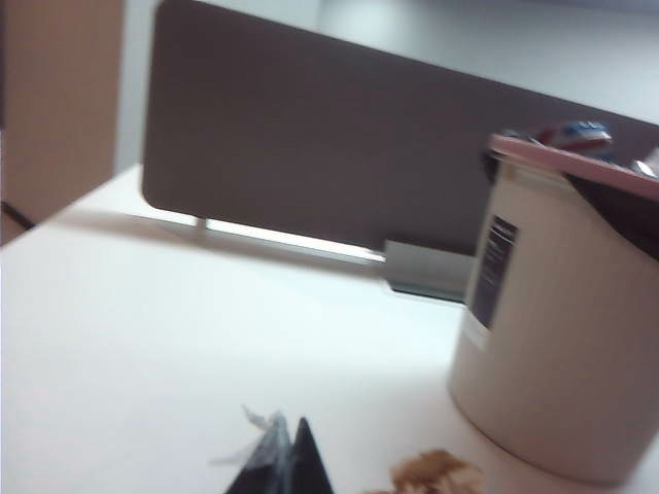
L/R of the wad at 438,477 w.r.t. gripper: Right.
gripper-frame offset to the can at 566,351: Right 190 mm / down 175 mm / forward 226 mm.
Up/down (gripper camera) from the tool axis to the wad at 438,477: Down.
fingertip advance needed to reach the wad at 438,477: 145 mm.
